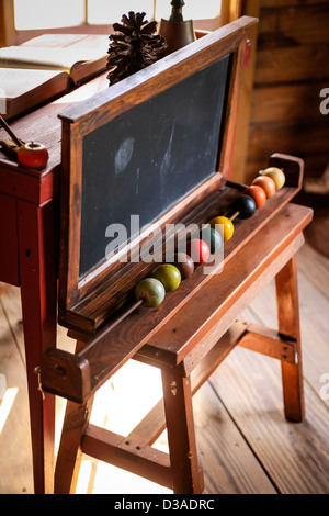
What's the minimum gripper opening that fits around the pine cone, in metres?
Roughly 0.08 metres

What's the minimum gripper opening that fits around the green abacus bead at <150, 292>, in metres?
Roughly 0.05 metres

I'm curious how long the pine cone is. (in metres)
Roughly 0.12 metres

